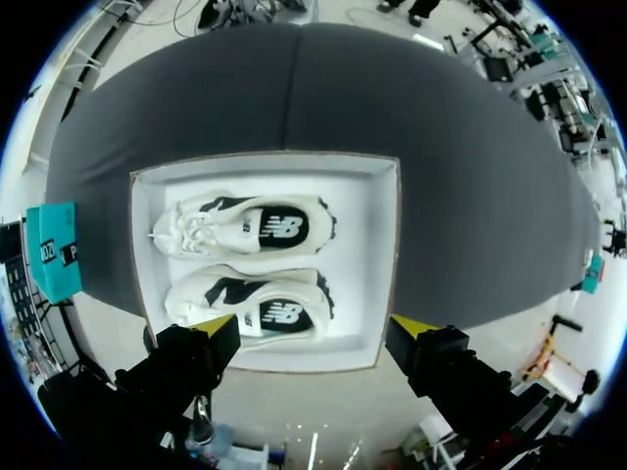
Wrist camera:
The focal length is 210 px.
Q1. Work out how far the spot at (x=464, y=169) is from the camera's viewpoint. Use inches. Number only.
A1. 12.7

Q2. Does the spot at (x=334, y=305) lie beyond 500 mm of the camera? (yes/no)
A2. No

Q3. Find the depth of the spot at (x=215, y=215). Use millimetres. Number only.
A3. 234

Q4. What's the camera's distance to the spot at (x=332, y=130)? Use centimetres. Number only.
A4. 30.7

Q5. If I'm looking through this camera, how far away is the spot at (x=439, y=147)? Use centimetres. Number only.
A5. 31.6

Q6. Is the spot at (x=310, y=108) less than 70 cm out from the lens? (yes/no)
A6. Yes

